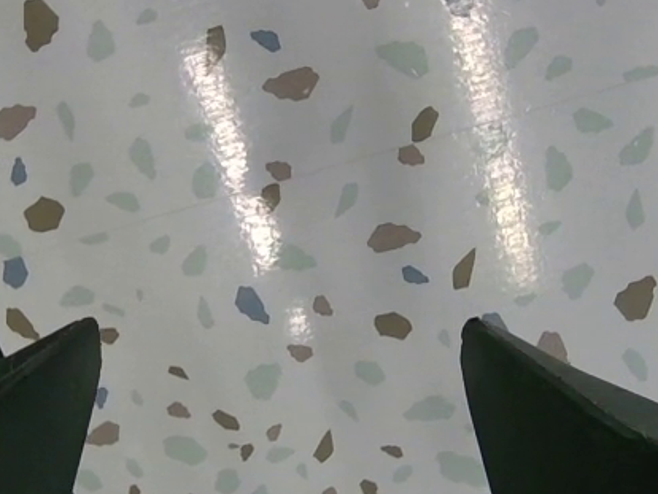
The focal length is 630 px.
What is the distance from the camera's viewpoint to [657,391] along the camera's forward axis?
272mm

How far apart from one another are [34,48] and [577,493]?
23.8 centimetres

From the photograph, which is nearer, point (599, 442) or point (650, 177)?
point (599, 442)

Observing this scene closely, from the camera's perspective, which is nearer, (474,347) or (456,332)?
(474,347)

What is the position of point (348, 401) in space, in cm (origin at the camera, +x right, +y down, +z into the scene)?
(0.9, 6.9, 28.1)

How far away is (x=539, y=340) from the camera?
0.267m

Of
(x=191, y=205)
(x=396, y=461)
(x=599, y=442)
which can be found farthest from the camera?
(x=396, y=461)

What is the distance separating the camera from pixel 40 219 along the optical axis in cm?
26.0

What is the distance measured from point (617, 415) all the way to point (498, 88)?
0.166 metres

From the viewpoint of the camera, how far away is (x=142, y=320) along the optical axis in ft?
0.896

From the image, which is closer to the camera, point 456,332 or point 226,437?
point 456,332

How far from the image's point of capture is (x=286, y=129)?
9.58 inches

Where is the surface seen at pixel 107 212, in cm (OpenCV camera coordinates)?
(-9.3, -1.5, 25.8)

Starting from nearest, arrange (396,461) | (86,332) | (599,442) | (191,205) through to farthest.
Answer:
(599,442) → (86,332) → (191,205) → (396,461)

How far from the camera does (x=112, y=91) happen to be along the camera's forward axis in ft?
0.792

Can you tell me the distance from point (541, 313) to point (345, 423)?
0.098 m

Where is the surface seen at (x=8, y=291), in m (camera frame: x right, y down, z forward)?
(-0.145, 0.020, 0.272)

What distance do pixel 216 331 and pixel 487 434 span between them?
0.161 m

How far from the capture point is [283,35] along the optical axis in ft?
0.761

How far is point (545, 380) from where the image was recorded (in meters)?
0.108

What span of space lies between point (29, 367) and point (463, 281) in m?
0.188

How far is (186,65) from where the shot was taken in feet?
0.778

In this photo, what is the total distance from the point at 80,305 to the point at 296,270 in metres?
0.099
